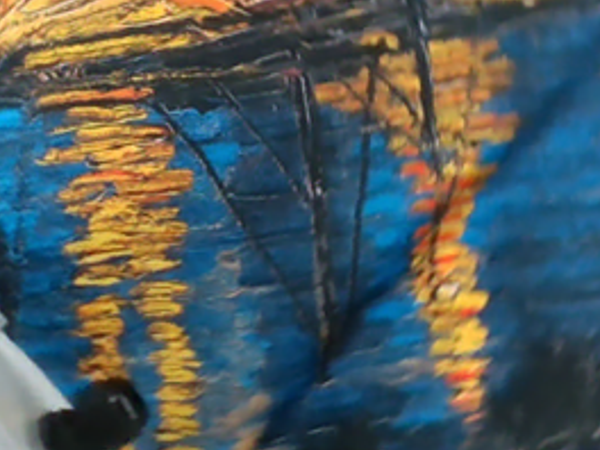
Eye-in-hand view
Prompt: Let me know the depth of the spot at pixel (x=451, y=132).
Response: 412 mm

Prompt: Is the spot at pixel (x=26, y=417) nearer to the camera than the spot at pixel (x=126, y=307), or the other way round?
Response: the spot at pixel (x=26, y=417)

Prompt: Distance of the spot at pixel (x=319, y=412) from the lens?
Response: 431 mm

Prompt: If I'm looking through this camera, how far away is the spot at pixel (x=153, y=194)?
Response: 411 mm

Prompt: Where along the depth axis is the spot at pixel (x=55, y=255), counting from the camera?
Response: 408 mm

